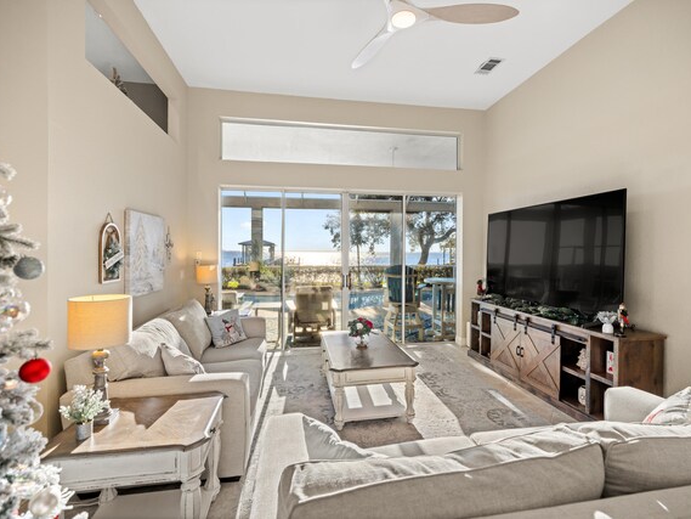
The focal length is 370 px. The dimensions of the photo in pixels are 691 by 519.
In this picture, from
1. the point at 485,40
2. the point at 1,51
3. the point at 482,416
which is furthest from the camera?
the point at 485,40

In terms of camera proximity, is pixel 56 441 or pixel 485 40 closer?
pixel 56 441

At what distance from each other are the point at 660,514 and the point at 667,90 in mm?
3350

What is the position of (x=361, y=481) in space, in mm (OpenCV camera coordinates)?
(38, 519, 853)

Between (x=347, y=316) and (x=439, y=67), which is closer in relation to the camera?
(x=439, y=67)

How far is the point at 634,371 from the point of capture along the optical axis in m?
2.74

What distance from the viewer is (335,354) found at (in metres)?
3.29

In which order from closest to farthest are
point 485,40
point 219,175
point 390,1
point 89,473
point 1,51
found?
point 89,473 → point 1,51 → point 390,1 → point 485,40 → point 219,175

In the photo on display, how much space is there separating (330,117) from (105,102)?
120 inches

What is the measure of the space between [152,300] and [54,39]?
7.42 ft

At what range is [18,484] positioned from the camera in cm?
105

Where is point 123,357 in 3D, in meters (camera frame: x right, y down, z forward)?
(-1.30, 0.58, 2.19)

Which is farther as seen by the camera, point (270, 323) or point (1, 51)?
point (270, 323)

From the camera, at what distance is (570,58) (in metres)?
3.82

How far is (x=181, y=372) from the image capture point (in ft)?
7.49

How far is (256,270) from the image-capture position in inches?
205

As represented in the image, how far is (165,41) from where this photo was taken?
12.7 feet

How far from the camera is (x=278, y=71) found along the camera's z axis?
4.40 metres

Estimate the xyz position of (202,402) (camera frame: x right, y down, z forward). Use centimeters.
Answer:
(-78, 79, 203)

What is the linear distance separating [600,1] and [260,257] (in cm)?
456

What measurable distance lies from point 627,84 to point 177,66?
4682mm

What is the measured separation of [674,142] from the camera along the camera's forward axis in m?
2.77

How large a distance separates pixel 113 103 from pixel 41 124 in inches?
36.0
